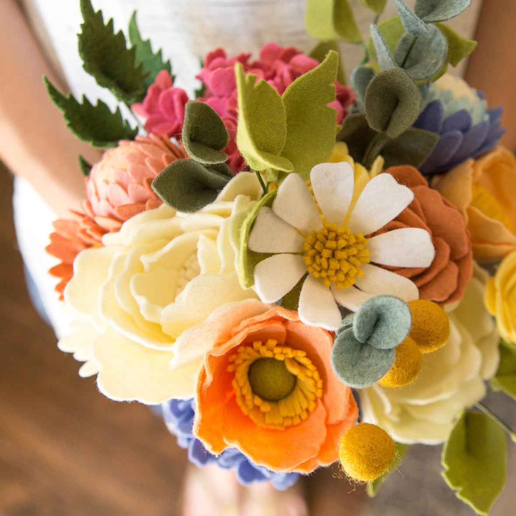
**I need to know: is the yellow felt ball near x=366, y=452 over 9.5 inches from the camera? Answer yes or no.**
Yes

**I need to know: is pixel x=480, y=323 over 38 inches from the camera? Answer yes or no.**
No

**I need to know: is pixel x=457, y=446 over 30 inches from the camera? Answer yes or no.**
No

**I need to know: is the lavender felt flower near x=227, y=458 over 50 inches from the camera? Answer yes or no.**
No

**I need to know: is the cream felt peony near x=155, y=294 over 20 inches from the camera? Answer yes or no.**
No

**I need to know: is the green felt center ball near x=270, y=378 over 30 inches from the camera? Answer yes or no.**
No

